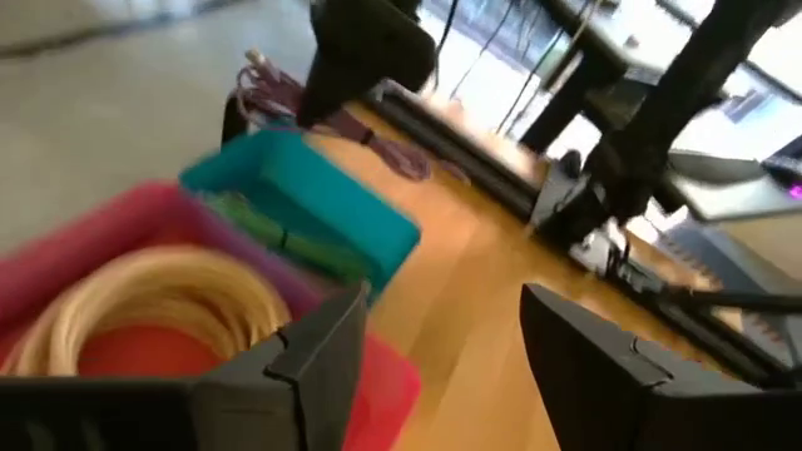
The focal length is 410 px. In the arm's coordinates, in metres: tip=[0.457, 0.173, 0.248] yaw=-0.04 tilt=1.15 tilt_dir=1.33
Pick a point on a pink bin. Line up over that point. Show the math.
Pink bin: at (154, 217)
Spot straight below the gripper: below the picture
Gap right in the picture ≈ -0.137 m
Gap up in the picture ≈ 0.166 m
Picture right, in the arm's axes = (cos(yaw), sin(yaw)) = (cos(-0.04), sin(-0.04)) = (0.999, -0.040)
Picture up, in the arm's axes = (-sin(yaw), cos(yaw)) = (0.040, 0.999)
Move = gap right × picture right + gap up × picture up = -0.137 × (0.999, -0.040) + 0.166 × (0.040, 0.999) = (-0.130, 0.171) m
New position = tip + move = (0.457, 0.173) + (-0.130, 0.171) = (0.327, 0.344) m
Length of the move = √((-0.130)² + 0.171²) = 0.215 m
Already lined up (within 0.02 m)? 0.215 ≥ 0.02, so no
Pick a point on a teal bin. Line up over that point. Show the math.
Teal bin: at (268, 168)
Spot straight below the gripper: below the picture
Gap right in the picture ≈ -0.069 m
Gap up in the picture ≈ 0.274 m
Picture right, in the arm's axes = (cos(yaw), sin(yaw)) = (cos(-0.04), sin(-0.04)) = (0.999, -0.040)
Picture up, in the arm's axes = (-sin(yaw), cos(yaw)) = (0.040, 0.999)
Move = gap right × picture right + gap up × picture up = -0.069 × (0.999, -0.040) + 0.274 × (0.040, 0.999) = (-0.058, 0.276) m
New position = tip + move = (0.457, 0.173) + (-0.058, 0.276) = (0.399, 0.449) m
Length of the move = √((-0.058)² + 0.276²) = 0.282 m
Already lined up (within 0.02 m)? 0.282 ≥ 0.02, so no
